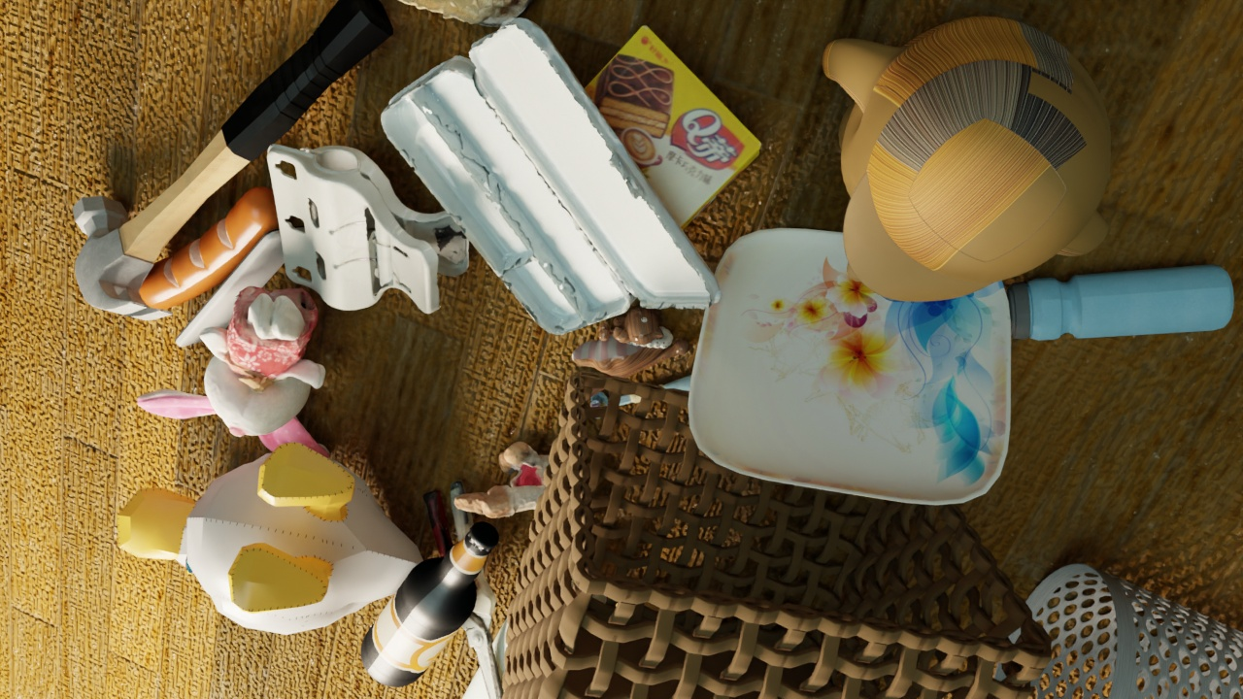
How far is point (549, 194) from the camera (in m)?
0.543
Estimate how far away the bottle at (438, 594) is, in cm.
70.7
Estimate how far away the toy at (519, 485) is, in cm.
70.9
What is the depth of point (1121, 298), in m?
0.535
